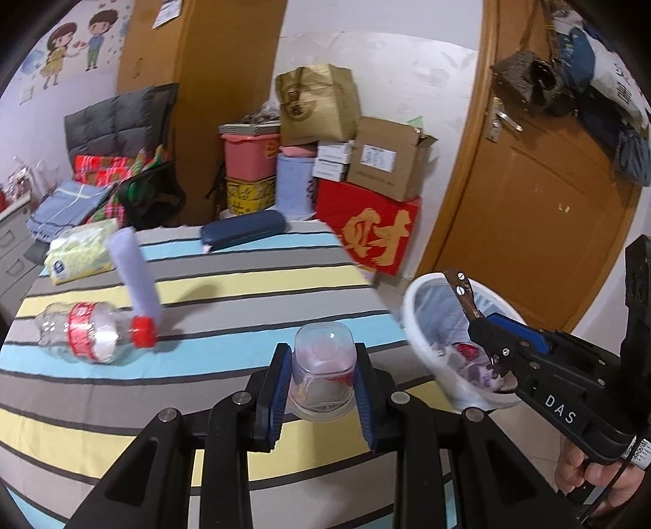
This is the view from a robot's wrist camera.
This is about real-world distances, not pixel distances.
A straight line from pixel <328, 220> to pixel <273, 204> would be 29.7 centimeters long.
Along the camera's viewing axis, pixel <149, 316> is 19.5 centimeters out.
Between pixel <486, 190> and pixel <138, 391>, the one that comes first in depth is pixel <138, 391>.
